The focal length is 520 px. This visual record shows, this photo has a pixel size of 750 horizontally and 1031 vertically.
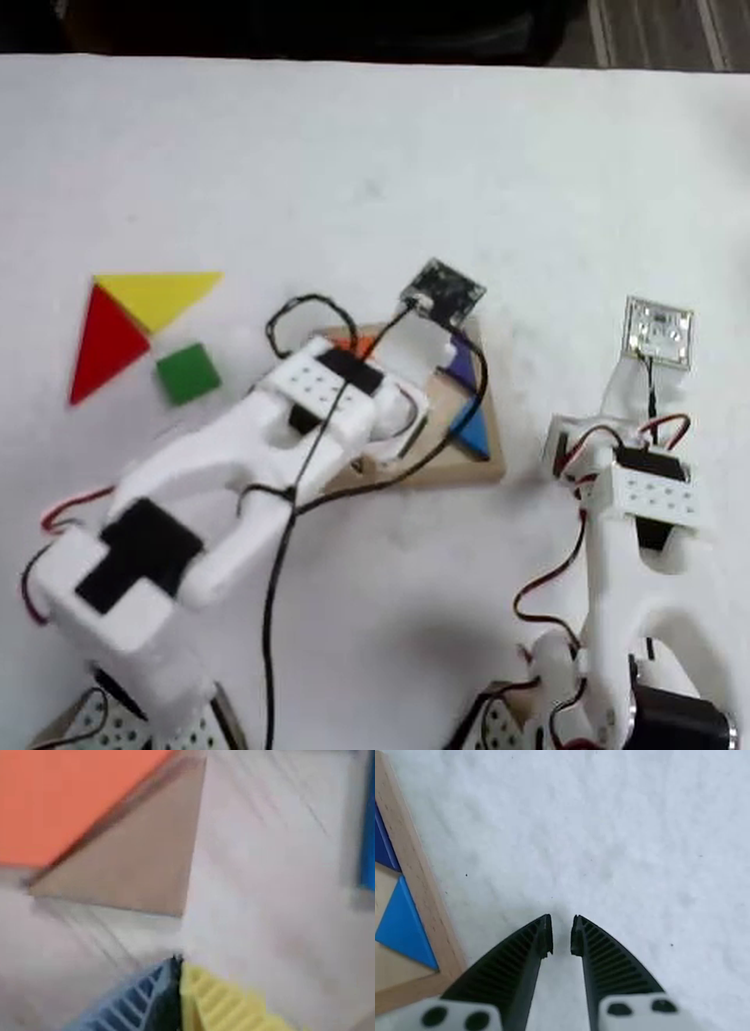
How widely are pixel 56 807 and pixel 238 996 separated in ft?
0.188

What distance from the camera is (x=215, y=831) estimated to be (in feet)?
0.401

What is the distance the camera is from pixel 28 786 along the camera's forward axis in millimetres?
116

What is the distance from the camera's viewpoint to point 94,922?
126mm

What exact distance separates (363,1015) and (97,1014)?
0.065m

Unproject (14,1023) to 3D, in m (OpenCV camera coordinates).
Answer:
(-0.041, 0.031, 0.126)

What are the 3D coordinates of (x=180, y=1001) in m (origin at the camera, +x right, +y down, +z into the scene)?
(-0.002, 0.025, 0.119)

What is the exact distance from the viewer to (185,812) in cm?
11.9

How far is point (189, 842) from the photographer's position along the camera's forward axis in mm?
120

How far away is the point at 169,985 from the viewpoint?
11.5cm

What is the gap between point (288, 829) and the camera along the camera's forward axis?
121 mm

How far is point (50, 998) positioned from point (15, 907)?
2.4 cm

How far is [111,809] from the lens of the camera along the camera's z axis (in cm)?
12.0

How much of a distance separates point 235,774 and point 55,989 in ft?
0.219

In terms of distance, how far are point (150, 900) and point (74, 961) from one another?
0.025 metres

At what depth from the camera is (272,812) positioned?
0.397 feet

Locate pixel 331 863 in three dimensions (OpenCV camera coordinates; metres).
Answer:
(0.034, -0.006, 0.122)
